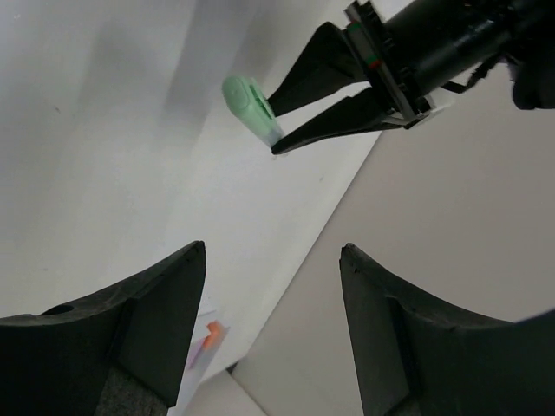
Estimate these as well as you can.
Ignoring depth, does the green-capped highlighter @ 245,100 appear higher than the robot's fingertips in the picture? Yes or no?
Yes.
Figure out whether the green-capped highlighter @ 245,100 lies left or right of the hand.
Looks like left.
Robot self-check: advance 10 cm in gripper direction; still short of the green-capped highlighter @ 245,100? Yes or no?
No
